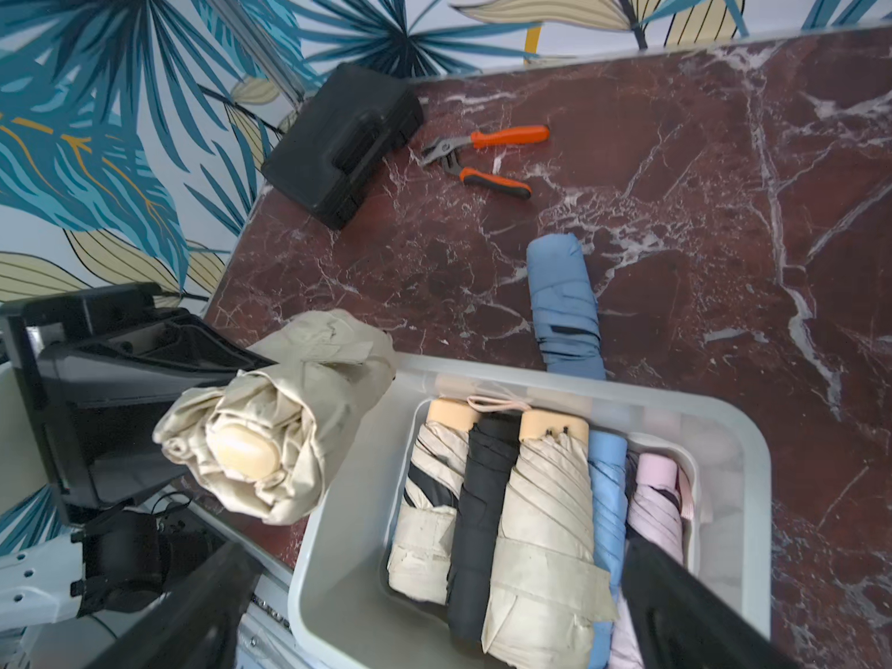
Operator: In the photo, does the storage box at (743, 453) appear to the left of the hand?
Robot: no
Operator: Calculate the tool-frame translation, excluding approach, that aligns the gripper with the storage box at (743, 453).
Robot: 0.171 m right / 0.062 m down
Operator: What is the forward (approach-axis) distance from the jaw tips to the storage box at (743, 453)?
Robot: 0.107 m
